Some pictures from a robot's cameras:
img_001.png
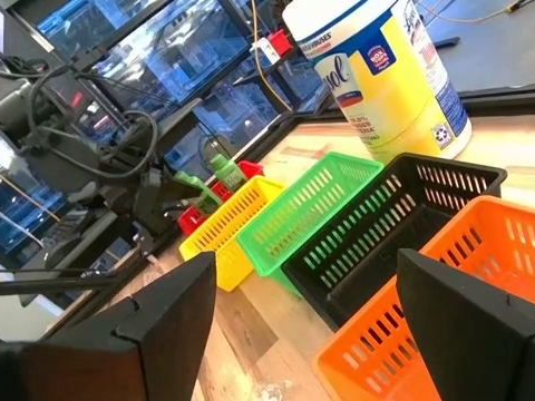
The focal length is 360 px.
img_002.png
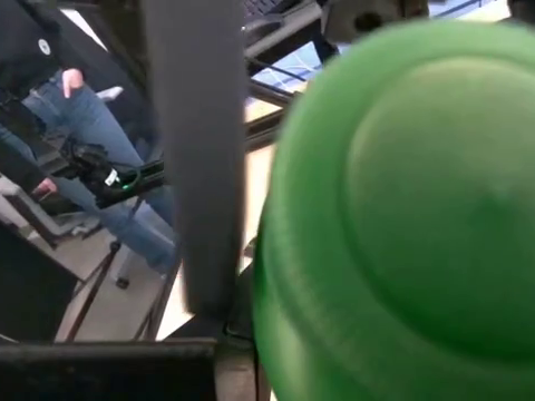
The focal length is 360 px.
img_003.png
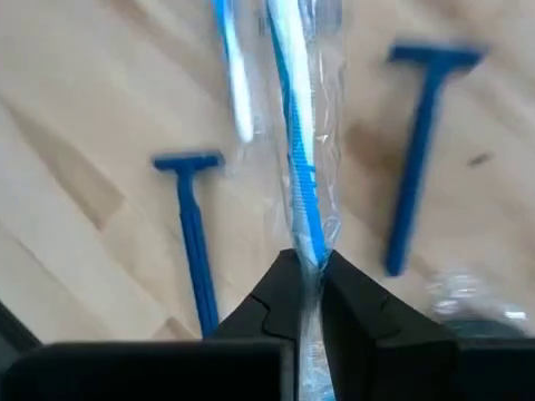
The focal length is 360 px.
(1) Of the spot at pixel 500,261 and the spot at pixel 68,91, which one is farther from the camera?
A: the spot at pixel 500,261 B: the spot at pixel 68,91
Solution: B
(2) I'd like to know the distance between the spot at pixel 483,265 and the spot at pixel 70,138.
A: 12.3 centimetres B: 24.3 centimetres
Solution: B
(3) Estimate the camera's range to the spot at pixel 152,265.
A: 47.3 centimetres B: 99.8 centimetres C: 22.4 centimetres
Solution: C
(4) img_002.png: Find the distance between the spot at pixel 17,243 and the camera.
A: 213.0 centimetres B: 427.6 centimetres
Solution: A
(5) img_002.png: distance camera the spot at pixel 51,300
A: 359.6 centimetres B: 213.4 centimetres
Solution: B
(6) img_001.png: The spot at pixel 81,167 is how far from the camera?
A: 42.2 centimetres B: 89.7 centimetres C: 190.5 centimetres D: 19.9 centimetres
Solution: A
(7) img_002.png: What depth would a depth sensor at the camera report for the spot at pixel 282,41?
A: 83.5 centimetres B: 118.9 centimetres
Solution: A
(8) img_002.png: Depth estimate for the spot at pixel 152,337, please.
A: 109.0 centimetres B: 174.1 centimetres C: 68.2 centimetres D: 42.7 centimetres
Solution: D
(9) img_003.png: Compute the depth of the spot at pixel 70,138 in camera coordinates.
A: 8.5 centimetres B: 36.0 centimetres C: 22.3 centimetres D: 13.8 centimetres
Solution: C
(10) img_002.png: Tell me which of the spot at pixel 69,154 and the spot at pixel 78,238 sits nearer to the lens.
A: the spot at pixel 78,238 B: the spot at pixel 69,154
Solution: B
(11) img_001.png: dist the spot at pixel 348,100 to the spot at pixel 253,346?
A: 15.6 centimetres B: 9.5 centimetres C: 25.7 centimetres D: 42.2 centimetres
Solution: C
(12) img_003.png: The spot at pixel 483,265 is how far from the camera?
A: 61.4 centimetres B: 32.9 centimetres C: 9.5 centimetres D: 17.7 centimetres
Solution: D
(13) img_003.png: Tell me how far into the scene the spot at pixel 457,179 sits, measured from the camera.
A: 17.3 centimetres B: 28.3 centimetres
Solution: A
